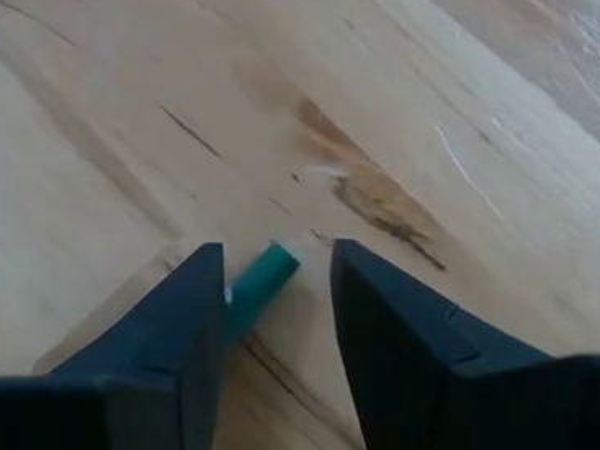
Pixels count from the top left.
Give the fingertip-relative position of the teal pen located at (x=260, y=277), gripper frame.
left 0.1 inches, down 0.3 inches and forward 0.3 inches

